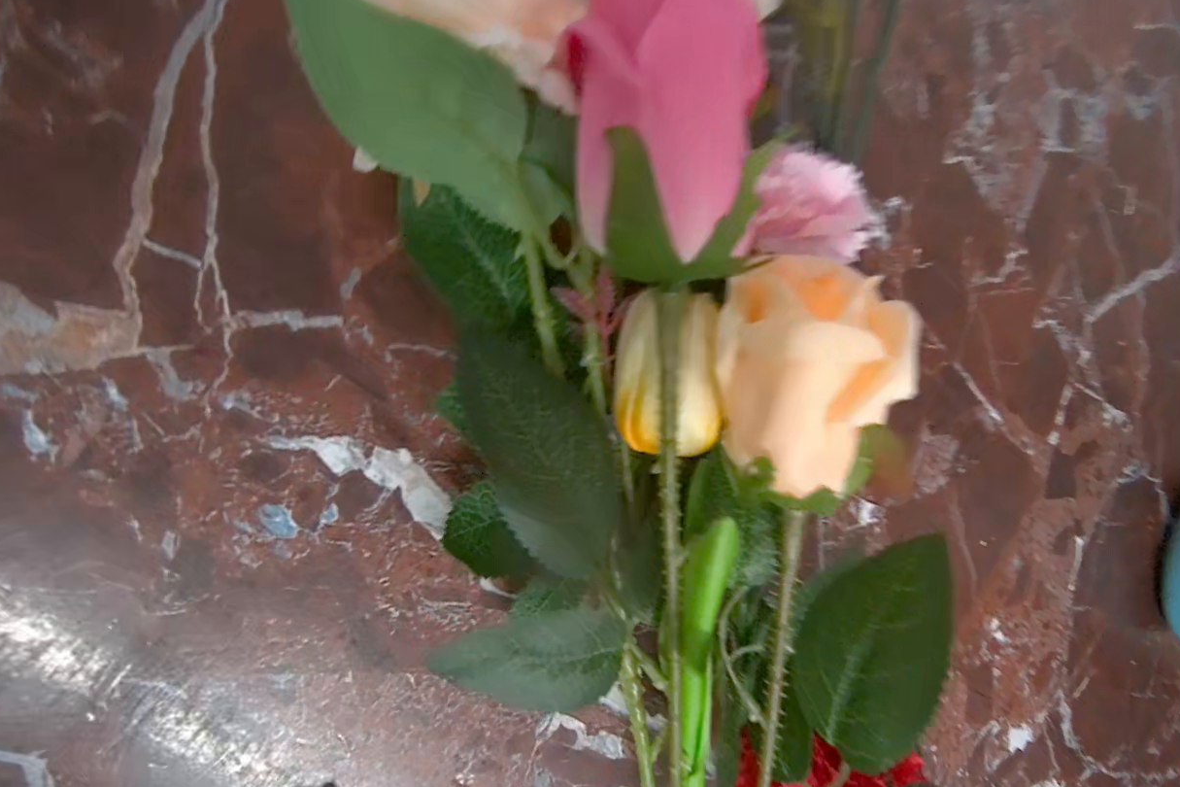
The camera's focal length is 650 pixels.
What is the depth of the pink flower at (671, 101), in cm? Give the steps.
Actual size ≈ 3.6 cm
Edges: (577, 91), (750, 111)
Size in the image = √((750 - 577)² + (111 - 91)²) = 174 px
Depth = focal length × actual size / size in the image = 650 × 3.6 / 174 = 13.4 cm
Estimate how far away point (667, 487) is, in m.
0.175
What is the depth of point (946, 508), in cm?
29.4
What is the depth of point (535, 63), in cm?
13.5
